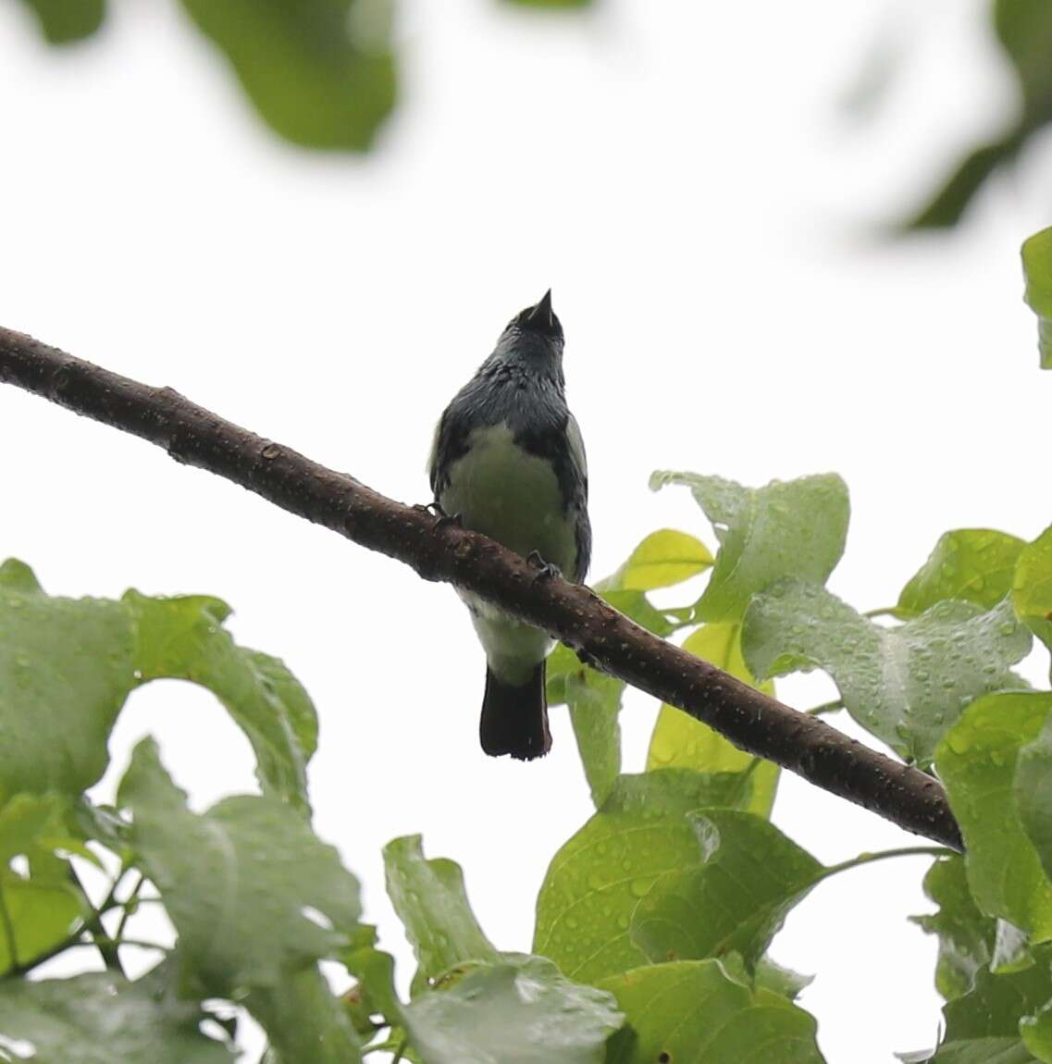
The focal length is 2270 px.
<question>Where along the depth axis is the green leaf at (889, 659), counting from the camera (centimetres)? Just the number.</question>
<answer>65</answer>
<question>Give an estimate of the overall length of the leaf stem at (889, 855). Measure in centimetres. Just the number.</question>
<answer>4</answer>
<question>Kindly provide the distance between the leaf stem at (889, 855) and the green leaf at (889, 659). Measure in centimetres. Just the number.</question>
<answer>6</answer>
